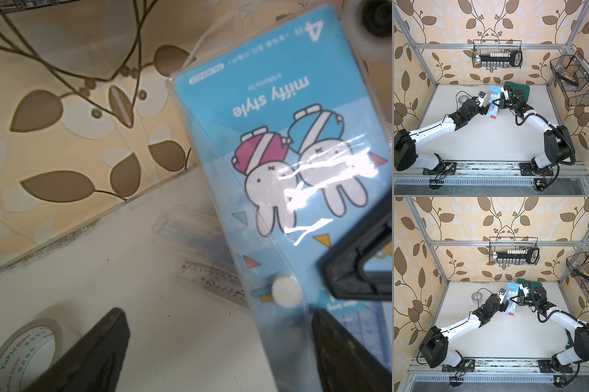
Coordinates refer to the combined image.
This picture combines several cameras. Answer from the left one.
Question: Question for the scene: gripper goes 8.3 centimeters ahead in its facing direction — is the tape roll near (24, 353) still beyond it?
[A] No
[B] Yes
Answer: B

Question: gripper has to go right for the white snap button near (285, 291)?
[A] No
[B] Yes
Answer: B

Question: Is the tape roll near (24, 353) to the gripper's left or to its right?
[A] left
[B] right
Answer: A

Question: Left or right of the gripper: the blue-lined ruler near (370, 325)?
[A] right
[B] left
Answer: A

